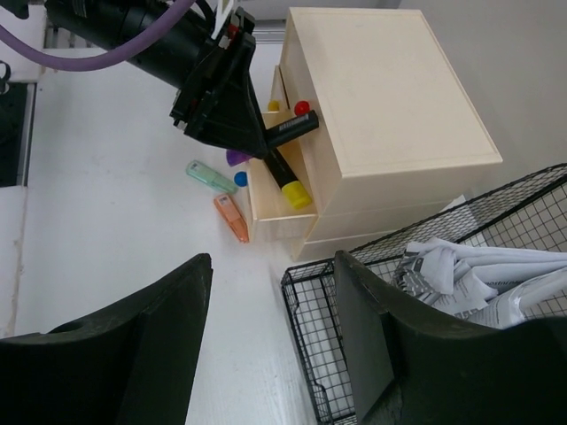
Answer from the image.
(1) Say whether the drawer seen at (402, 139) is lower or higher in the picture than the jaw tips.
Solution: higher
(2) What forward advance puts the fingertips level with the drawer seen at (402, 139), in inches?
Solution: 7.3 in
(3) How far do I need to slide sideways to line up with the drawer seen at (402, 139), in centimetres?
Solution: right by 11.8 cm
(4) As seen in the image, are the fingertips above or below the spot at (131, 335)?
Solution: above
